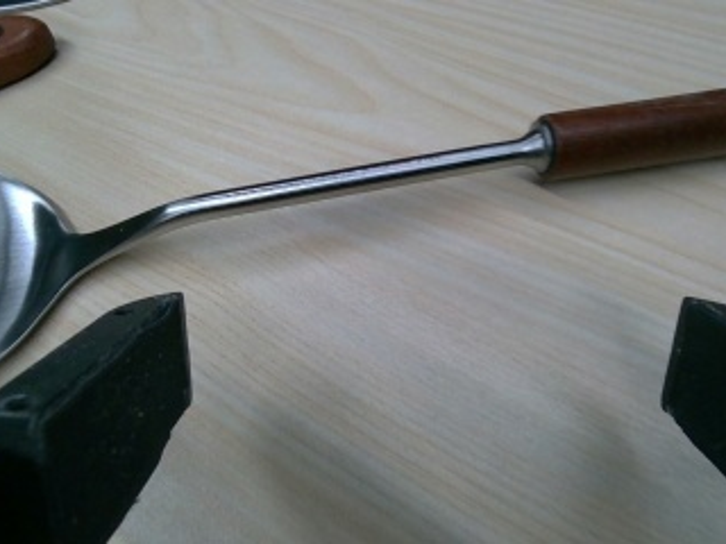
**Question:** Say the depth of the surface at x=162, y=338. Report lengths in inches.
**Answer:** 3.0 inches.

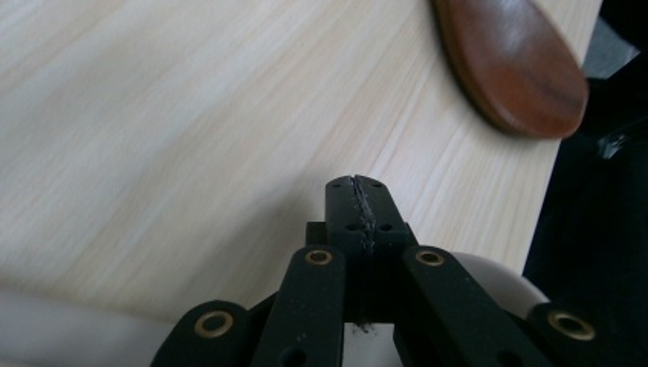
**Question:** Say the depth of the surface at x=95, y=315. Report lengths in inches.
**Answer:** 3.6 inches.

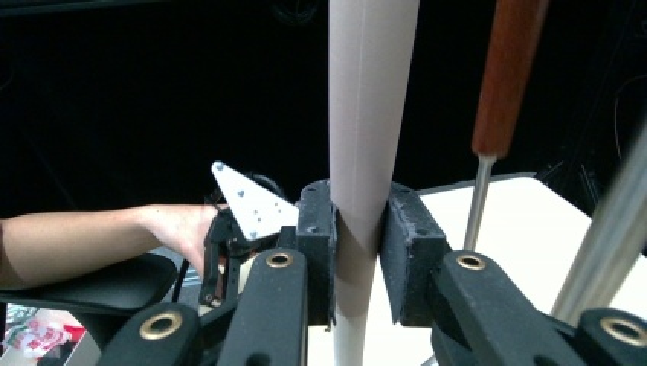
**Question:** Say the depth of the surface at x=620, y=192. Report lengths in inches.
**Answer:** 4.7 inches.

